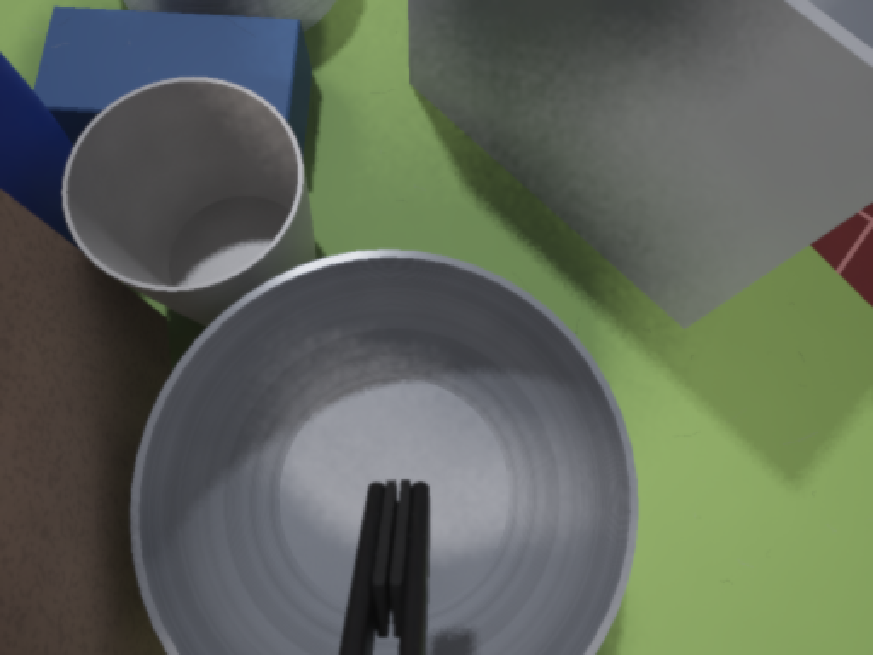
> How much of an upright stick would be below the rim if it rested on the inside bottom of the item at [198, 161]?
0.059 m
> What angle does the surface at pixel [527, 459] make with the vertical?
42 degrees
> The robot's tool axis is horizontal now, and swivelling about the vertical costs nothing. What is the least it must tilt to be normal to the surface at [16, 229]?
0 degrees
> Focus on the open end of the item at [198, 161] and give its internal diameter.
0.061 m
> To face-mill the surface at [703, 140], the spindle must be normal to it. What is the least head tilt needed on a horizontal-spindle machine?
0 degrees
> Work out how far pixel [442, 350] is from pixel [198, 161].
0.102 m
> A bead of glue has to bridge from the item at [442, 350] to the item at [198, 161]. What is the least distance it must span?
0.005 m
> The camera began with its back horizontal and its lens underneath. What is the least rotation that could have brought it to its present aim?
16 degrees
